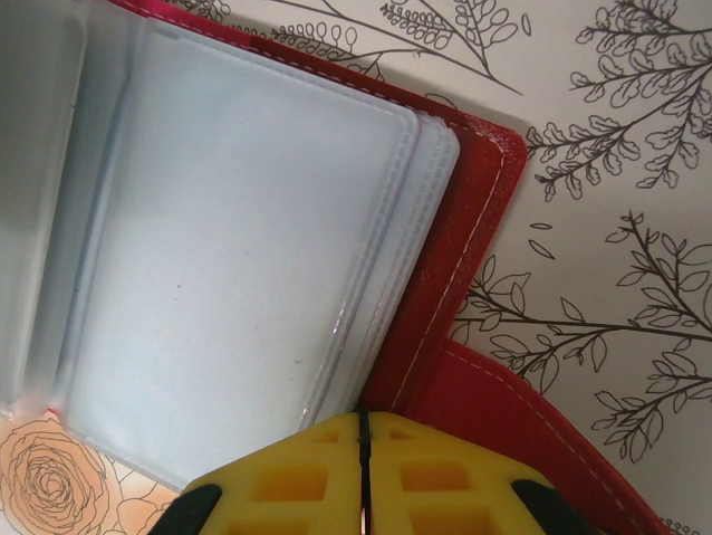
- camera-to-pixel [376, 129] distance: 8cm
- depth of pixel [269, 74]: 8cm
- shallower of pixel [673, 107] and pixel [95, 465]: pixel [673, 107]
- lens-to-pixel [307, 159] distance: 8cm
